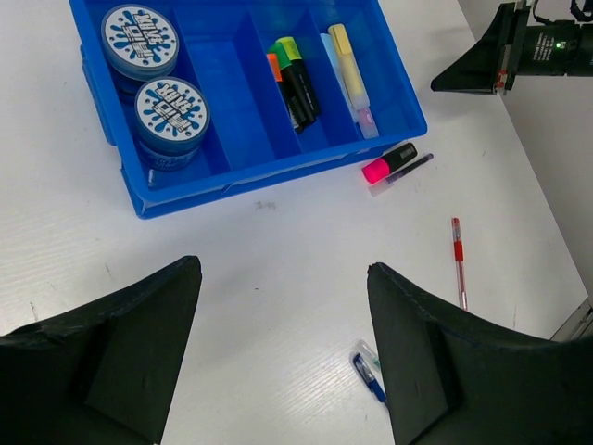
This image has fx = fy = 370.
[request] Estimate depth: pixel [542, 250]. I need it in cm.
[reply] Approximately 65.2 centimetres.
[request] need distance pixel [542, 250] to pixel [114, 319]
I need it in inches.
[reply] Approximately 29.5 inches.
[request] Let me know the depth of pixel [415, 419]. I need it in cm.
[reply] Approximately 8.8 centimetres.
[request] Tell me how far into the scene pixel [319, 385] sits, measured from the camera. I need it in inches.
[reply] Approximately 16.0 inches.
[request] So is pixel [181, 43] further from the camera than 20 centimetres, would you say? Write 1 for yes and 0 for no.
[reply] 1
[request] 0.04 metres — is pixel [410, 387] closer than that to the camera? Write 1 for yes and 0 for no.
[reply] 0
